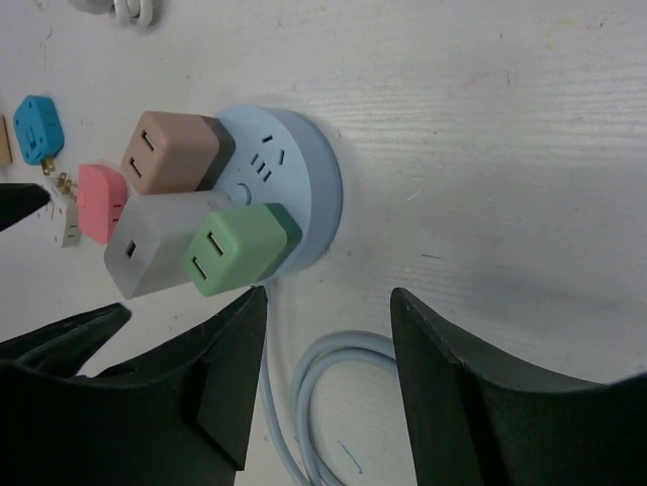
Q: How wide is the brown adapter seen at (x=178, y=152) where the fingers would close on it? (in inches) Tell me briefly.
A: It measures about 2.1 in.
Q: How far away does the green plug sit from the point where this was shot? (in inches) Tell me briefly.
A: It's 6.8 in away.
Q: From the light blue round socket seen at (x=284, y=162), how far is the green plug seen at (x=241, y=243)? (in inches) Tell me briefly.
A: Approximately 2.2 in.
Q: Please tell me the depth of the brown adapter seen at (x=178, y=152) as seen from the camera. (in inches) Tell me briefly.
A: 7.6 in from the camera.
